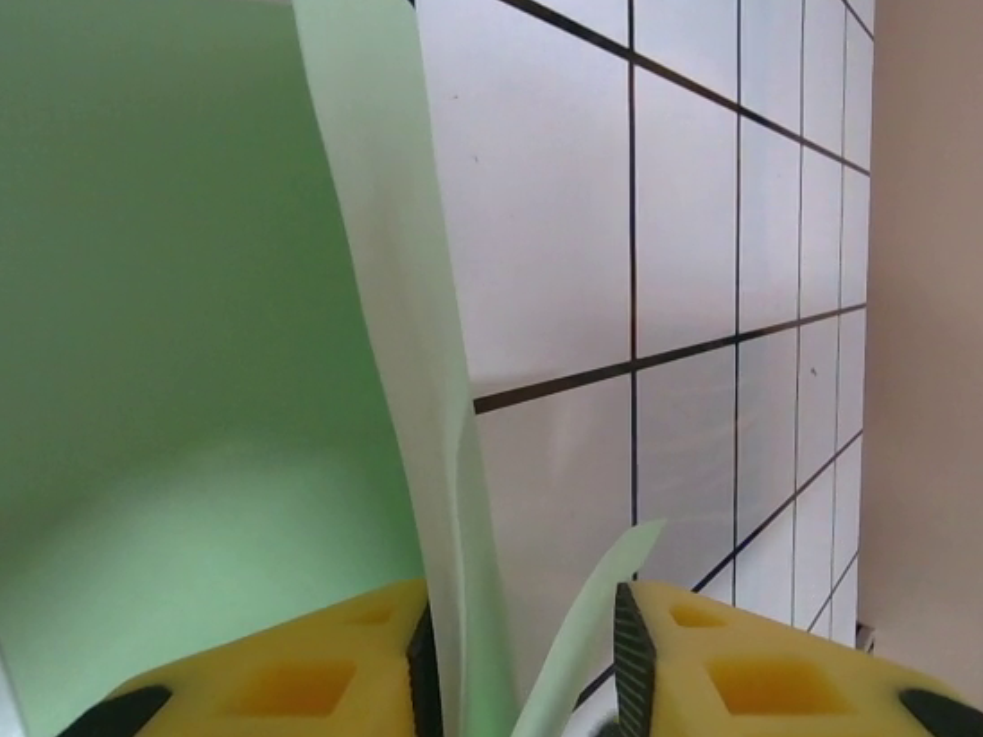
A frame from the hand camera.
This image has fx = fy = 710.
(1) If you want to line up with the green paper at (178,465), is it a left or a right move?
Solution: Left.
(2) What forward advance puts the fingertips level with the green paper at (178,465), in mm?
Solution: About 24 millimetres.
